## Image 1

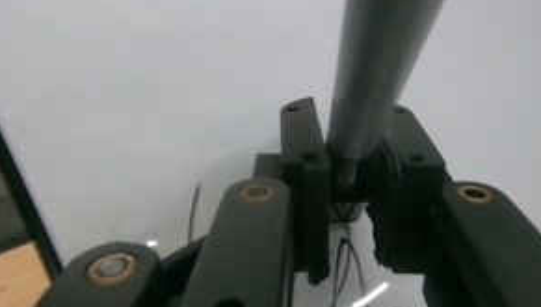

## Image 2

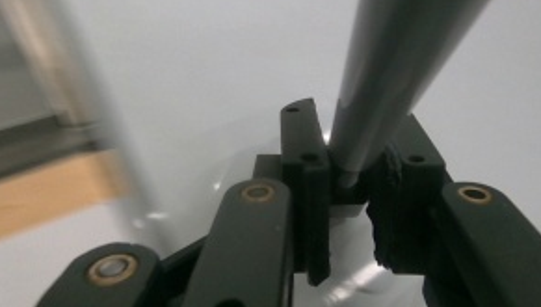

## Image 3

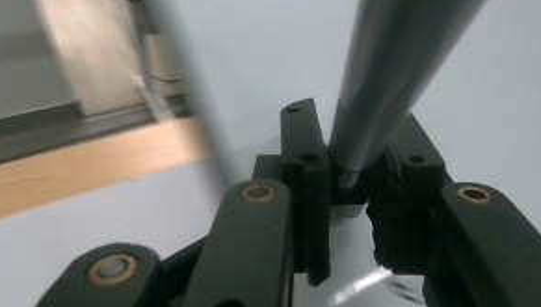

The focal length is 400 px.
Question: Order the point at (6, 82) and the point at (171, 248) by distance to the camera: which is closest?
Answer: point at (171, 248)

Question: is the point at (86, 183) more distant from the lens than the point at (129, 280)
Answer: Yes

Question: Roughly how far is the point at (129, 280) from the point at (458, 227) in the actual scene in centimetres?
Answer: 5.6

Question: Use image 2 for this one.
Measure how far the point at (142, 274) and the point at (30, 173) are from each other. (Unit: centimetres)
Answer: 35.6

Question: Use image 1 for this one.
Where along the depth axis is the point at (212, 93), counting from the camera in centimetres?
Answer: 12.6

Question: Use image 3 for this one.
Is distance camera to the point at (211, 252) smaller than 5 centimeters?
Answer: No

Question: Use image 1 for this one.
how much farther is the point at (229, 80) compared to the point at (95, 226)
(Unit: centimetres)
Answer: 2.2

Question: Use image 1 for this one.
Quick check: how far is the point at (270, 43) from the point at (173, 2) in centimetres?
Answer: 3.2

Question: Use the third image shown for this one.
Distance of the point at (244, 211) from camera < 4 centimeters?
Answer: No

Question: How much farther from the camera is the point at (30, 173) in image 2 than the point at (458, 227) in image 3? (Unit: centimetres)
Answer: 29.9

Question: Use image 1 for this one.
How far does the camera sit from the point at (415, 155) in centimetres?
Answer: 8.6

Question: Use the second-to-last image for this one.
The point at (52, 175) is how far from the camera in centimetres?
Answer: 36.6

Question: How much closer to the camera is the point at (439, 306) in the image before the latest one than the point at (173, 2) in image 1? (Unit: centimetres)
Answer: 5.1

